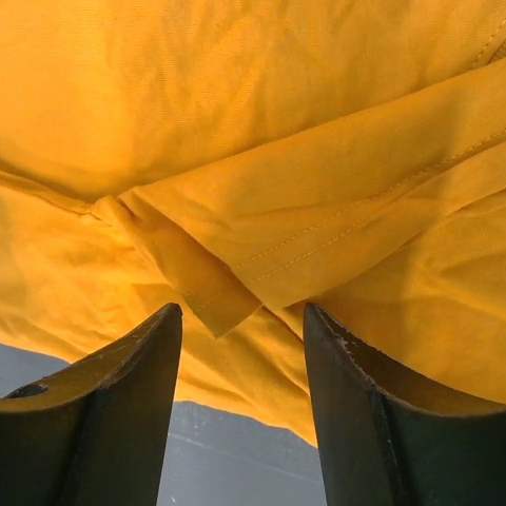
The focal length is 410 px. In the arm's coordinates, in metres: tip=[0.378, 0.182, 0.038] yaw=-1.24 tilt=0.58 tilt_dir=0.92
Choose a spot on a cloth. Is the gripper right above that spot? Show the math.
Cloth: at (220, 300)
Going straight down, the gripper lands at: (243, 310)
Error right in the image ≈ -0.009 m
Error up in the image ≈ 0.003 m
Image right, in the arm's axes = (cos(yaw), sin(yaw)) = (cos(-1.24), sin(-1.24)) = (0.325, -0.946)
Image up, in the arm's axes = (-sin(yaw), cos(yaw)) = (0.946, 0.325)
Move = error right × image right + error up × image up = -0.009 × (0.325, -0.946) + 0.003 × (0.946, 0.325) = (0.000, 0.009) m
New position = tip + move = (0.378, 0.182) + (0.000, 0.009) = (0.378, 0.191) m
Distance to move = √(0.000² + 0.009²) = 0.009 m
Lined up (within 0.02 m)? 0.009 < 0.02, so yes
